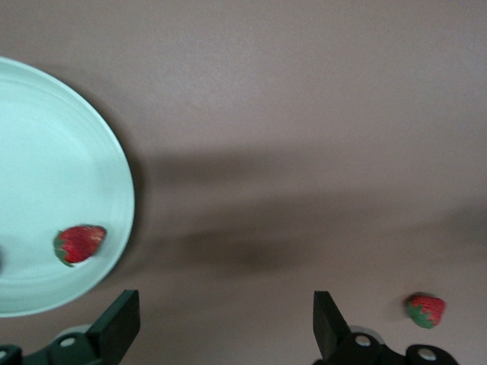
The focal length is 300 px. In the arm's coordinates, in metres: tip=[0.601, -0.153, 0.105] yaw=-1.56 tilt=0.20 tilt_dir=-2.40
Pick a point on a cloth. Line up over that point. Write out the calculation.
Cloth: pixel (304, 152)
Where the gripper would land: (217, 225)
Gap right in the image ≈ 0.082 m
Gap up in the image ≈ 0.064 m
Image right, in the arm's axes = (cos(yaw), sin(yaw)) = (cos(-1.56), sin(-1.56)) = (0.011, -1.000)
Image up, in the arm's axes = (-sin(yaw), cos(yaw)) = (1.000, 0.011)
Move = gap right * image right + gap up * image up = 0.082 * (0.011, -1.000) + 0.064 * (1.000, 0.011) = (0.065, -0.081) m
New position = tip + move = (0.601, -0.153) + (0.065, -0.081) = (0.666, -0.234) m
Length of the move = sqrt(0.065^2 + (-0.081)^2) = 0.104 m
Lined up before moving (within 0.02 m)? 0.104 >= 0.02, so no
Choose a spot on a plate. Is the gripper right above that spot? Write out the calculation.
Plate: pixel (53, 167)
Where the gripper would land: (217, 225)
Gap right in the image ≈ -0.130 m
Gap up in the image ≈ 0.060 m
Image right, in the arm's axes = (cos(yaw), sin(yaw)) = (cos(-1.56), sin(-1.56)) = (0.011, -1.000)
Image up, in the arm's axes = (-sin(yaw), cos(yaw)) = (1.000, 0.011)
Move = gap right * image right + gap up * image up = -0.130 * (0.011, -1.000) + 0.060 * (1.000, 0.011) = (0.059, 0.131) m
New position = tip + move = (0.601, -0.153) + (0.059, 0.131) = (0.660, -0.022) m
Length of the move = sqrt(0.059^2 + 0.131^2) = 0.144 m
Lined up (within 0.02 m)? 0.144 >= 0.02, so no
